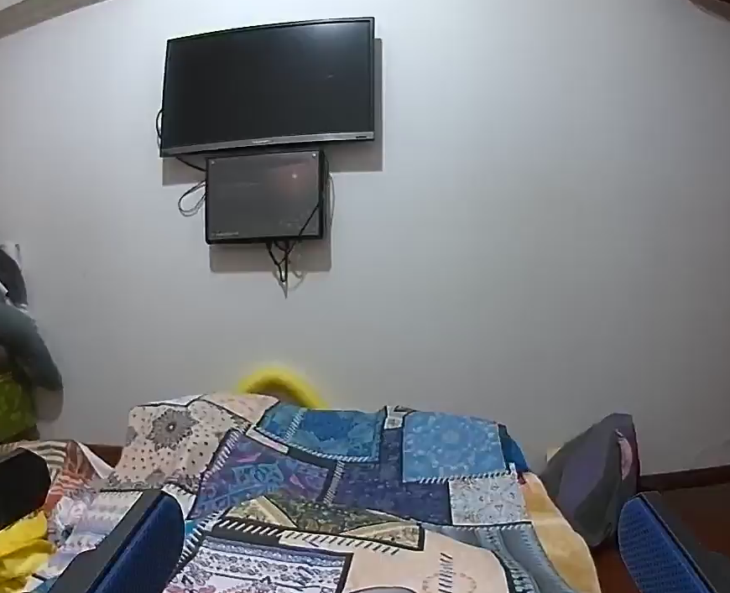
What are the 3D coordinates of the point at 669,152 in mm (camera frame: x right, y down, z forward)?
(1084, -553, 1600)

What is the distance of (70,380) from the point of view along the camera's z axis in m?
1.786

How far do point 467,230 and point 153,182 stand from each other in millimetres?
1104

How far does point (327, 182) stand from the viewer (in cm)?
166.9

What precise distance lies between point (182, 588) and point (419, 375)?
52.60 inches

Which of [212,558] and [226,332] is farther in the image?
[226,332]

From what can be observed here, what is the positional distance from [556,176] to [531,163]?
0.096 metres

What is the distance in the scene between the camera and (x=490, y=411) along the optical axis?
171.4cm

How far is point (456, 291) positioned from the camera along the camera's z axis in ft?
5.535

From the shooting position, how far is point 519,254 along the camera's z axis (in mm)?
1664

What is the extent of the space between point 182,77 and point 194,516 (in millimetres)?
1460

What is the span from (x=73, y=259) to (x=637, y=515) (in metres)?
2.033

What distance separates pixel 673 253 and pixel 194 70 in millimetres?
1794

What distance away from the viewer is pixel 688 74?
5.146ft

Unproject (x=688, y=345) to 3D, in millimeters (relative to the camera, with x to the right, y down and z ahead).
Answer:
(1197, 157, 1655)

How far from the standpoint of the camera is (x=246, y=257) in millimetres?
1718

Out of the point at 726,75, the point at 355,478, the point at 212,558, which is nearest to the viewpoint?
the point at 212,558

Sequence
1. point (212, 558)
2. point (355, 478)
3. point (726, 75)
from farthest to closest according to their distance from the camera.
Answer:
1. point (726, 75)
2. point (355, 478)
3. point (212, 558)

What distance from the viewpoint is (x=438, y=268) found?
1684mm

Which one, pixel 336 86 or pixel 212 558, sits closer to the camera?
pixel 212 558

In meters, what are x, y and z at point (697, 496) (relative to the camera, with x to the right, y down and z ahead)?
(1.311, 0.762, 1.626)

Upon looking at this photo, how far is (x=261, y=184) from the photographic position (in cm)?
161.9

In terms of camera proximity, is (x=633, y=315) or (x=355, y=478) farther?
(x=633, y=315)
